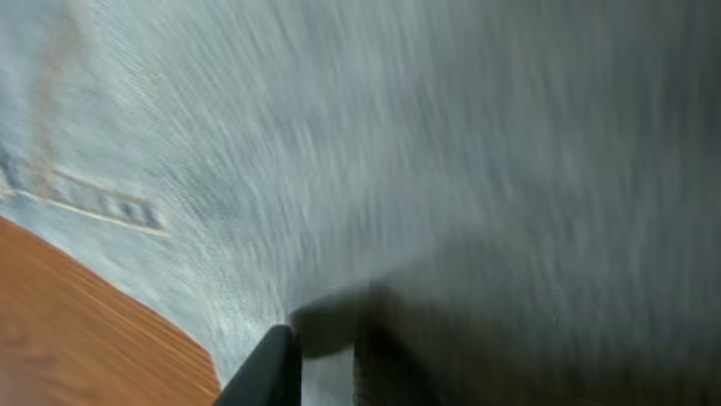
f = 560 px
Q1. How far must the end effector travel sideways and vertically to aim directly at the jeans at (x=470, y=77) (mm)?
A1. Right 23 mm, up 45 mm.

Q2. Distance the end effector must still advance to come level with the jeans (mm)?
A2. 14 mm.

